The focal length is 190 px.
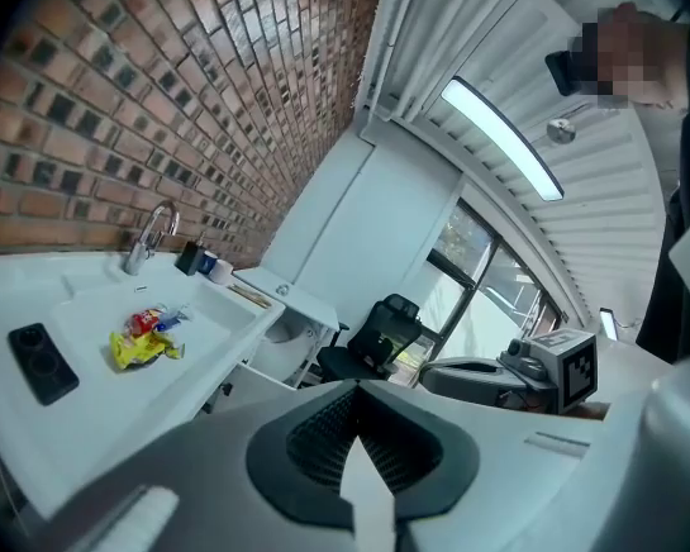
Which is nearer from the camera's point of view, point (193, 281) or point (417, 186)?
point (193, 281)

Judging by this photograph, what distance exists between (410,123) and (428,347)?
2731mm

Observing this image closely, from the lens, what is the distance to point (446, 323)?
92.35 inches

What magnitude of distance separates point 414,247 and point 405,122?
135.3 cm

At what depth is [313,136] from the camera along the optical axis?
4.053 feet

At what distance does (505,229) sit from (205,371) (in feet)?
10.34

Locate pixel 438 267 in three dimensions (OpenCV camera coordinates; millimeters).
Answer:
(1177, -114, 2254)

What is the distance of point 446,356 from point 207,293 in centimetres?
283.0

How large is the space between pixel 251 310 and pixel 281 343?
63.7 centimetres

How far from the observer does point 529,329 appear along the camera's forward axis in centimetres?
251.2

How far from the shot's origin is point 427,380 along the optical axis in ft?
0.52

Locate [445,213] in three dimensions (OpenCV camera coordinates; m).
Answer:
(1.067, -0.691, 1.873)

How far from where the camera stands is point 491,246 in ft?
7.59

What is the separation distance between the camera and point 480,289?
234.3 cm

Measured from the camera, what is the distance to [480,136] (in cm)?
144.4

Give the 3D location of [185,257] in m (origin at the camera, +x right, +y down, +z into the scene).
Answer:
(-0.651, -0.083, 0.665)

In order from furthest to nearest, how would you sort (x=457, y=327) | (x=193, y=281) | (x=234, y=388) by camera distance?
(x=457, y=327), (x=193, y=281), (x=234, y=388)

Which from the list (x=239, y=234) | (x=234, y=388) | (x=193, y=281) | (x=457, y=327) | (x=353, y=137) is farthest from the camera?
(x=457, y=327)

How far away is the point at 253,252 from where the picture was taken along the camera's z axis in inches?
60.31

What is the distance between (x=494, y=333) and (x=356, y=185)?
9.615ft

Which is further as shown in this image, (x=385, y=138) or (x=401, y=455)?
(x=385, y=138)

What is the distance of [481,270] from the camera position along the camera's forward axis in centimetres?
229.9
